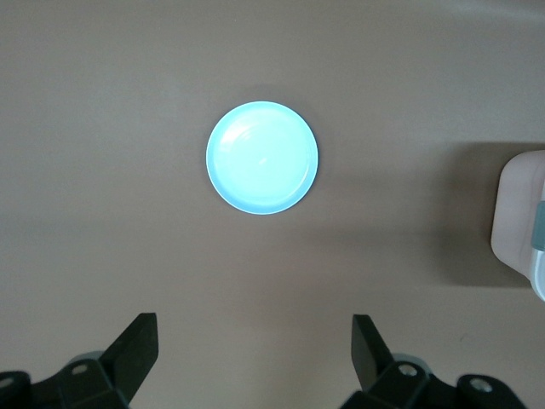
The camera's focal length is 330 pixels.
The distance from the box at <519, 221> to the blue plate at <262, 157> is 41 centimetres.
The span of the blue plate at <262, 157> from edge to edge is 19 centimetres.
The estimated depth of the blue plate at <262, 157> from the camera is 56 centimetres.
